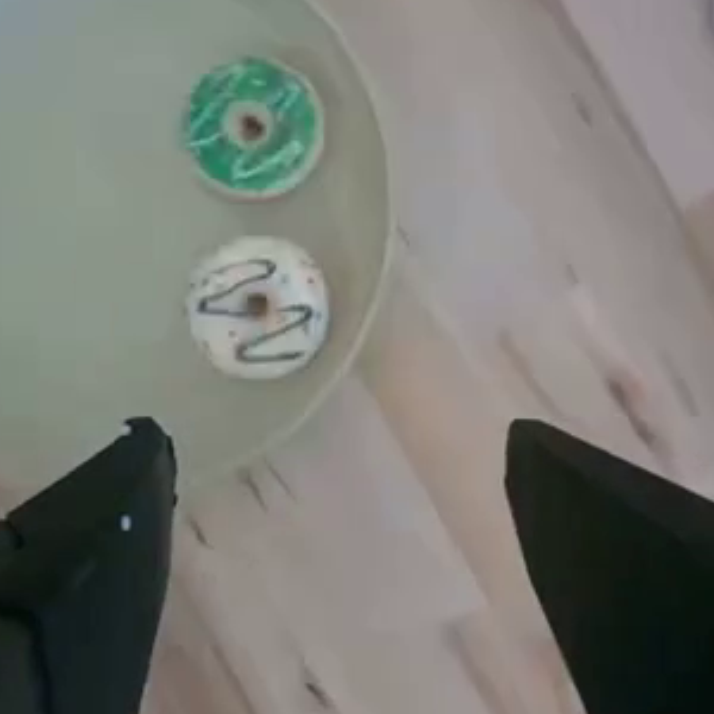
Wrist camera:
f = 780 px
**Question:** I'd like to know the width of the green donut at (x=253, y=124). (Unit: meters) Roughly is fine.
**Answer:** 0.05 meters

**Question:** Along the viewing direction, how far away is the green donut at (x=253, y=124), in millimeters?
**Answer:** 261 millimeters

